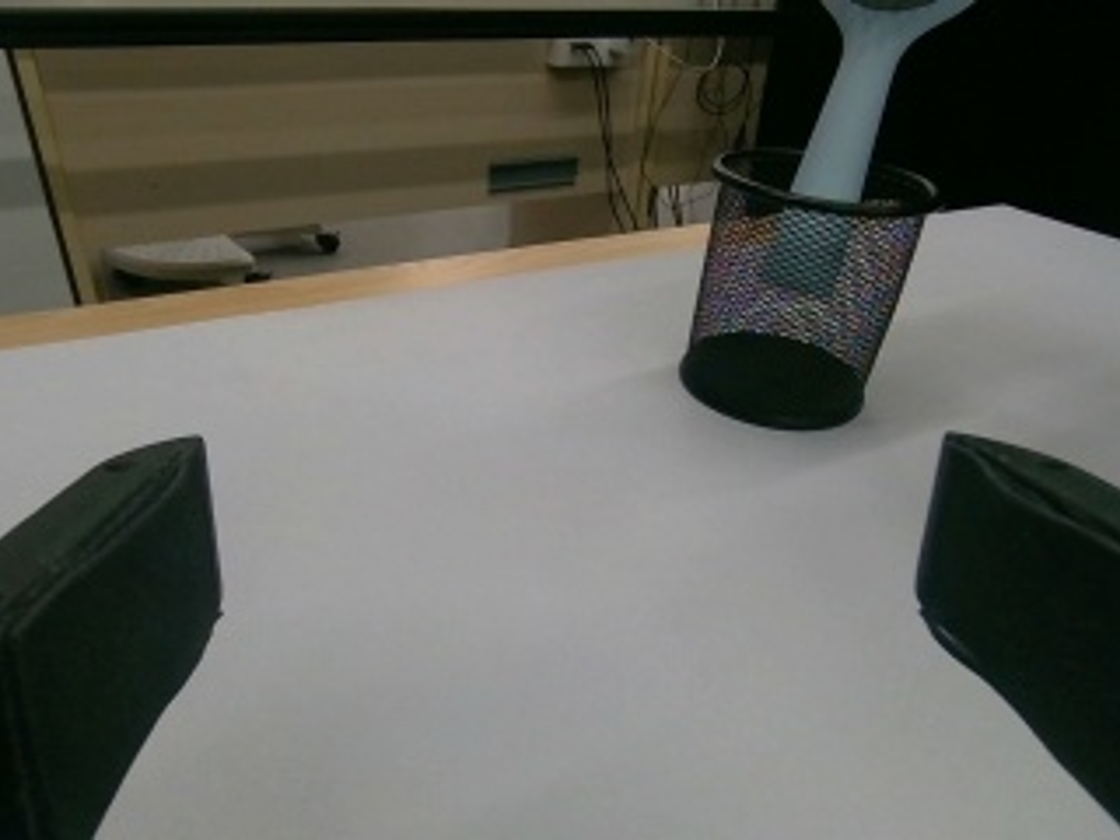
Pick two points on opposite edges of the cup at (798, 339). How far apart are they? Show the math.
Actual size ≈ 9.6 cm
Opposite edges: (783, 429), (823, 201)
Size in pixels = √((823 − 783)² + (429 − 201)²) = 231 px
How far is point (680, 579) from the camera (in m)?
0.245
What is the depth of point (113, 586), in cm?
6.9
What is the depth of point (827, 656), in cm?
22.0
